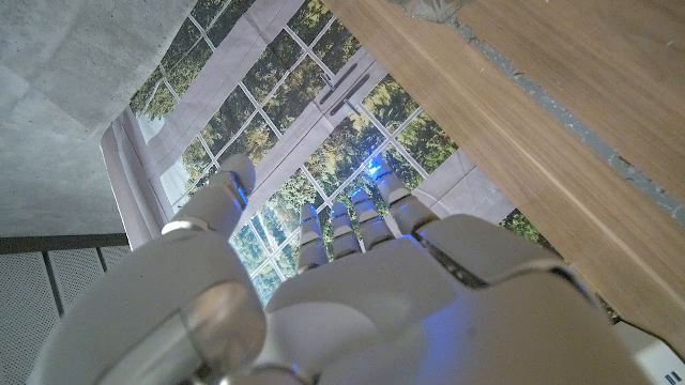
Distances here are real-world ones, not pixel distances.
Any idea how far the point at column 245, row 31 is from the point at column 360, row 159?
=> About 0.535 meters
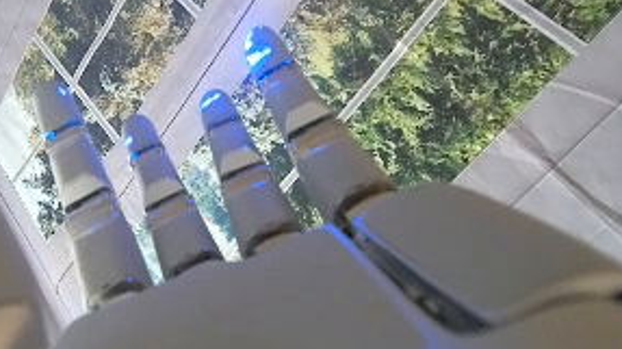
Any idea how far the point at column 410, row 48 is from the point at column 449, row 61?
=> About 0.037 meters
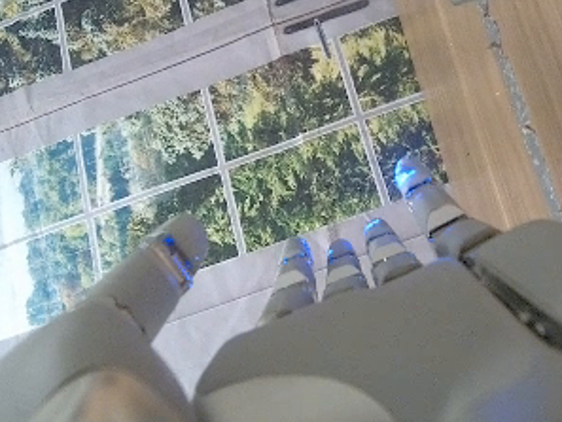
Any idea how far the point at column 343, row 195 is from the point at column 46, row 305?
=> About 0.419 meters
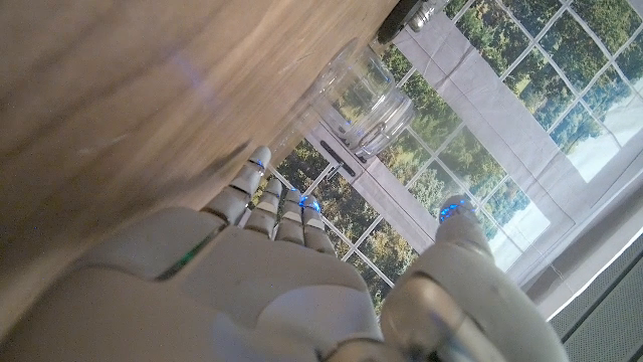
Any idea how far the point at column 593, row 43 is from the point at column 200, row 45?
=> About 1.017 meters
